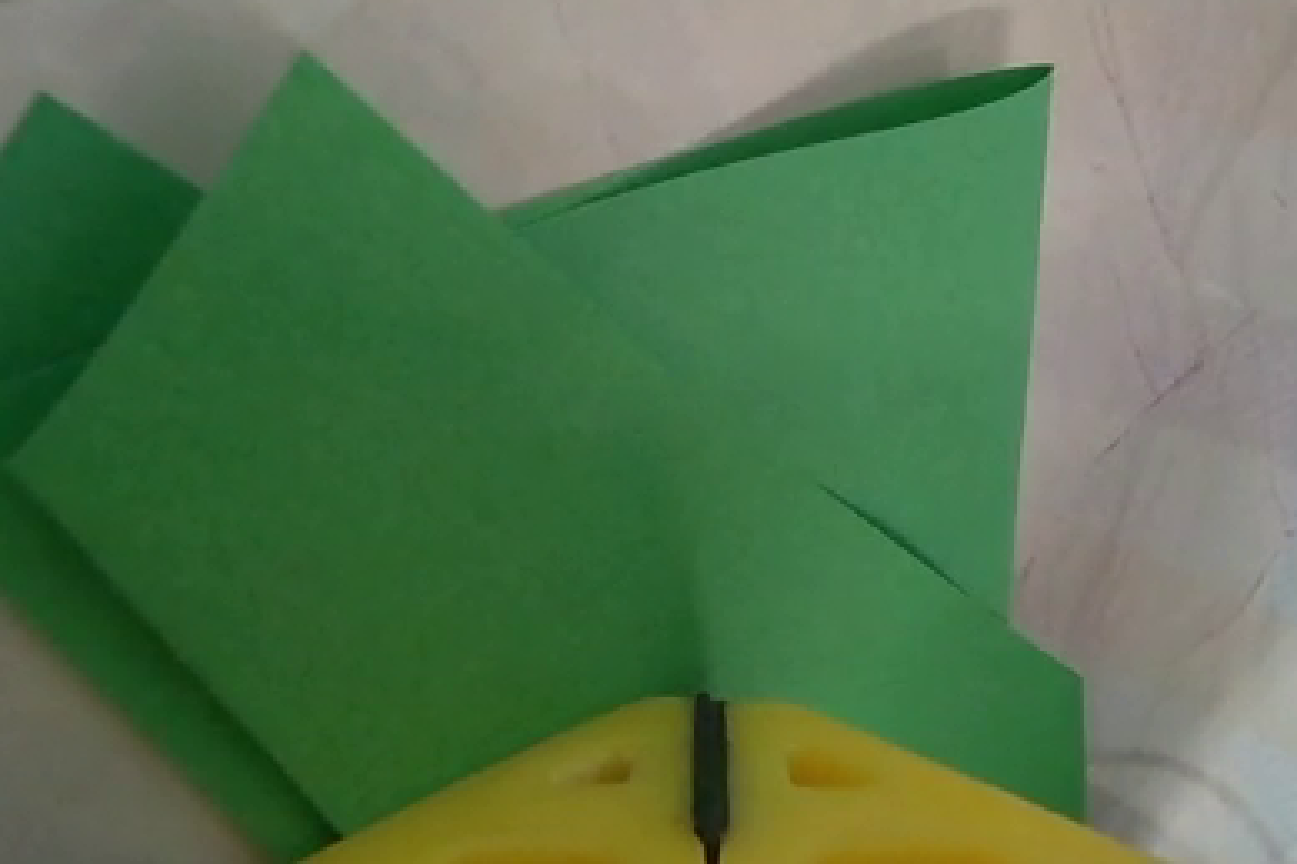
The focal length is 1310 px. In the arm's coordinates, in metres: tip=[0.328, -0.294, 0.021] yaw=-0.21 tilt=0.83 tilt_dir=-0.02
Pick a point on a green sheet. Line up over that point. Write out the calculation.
Green sheet: pixel (71, 218)
Where the gripper would land: (675, 754)
Gap right in the image ≈ -0.036 m
Gap up in the image ≈ 0.049 m
Image right, in the arm's axes = (cos(yaw), sin(yaw)) = (cos(-0.21), sin(-0.21)) = (0.978, -0.208)
Image up, in the arm's axes = (-sin(yaw), cos(yaw)) = (0.208, 0.978)
Move = gap right · image right + gap up · image up = -0.036 · (0.978, -0.208) + 0.049 · (0.208, 0.978) = (-0.025, 0.055) m
New position = tip + move = (0.328, -0.294) + (-0.025, 0.055) = (0.303, -0.239) m
Distance to move = √((-0.025)² + 0.055²) = 0.060 m
Lined up already (within 0.02 m)? 0.060 ≥ 0.02, so no
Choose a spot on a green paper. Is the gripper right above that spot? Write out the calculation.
Green paper: pixel (411, 502)
Where the gripper would land: (675, 754)
Gap right in the image ≈ -0.023 m
Gap up in the image ≈ 0.030 m
Image right, in the arm's axes = (cos(yaw), sin(yaw)) = (cos(-0.21), sin(-0.21)) = (0.978, -0.208)
Image up, in the arm's axes = (-sin(yaw), cos(yaw)) = (0.208, 0.978)
Move = gap right · image right + gap up · image up = -0.023 · (0.978, -0.208) + 0.030 · (0.208, 0.978) = (-0.016, 0.034) m
New position = tip + move = (0.328, -0.294) + (-0.016, 0.034) = (0.312, -0.260) m
Distance to move = √((-0.016)² + 0.034²) = 0.038 m
Lined up (within 0.02 m)? 0.038 ≥ 0.02, so no
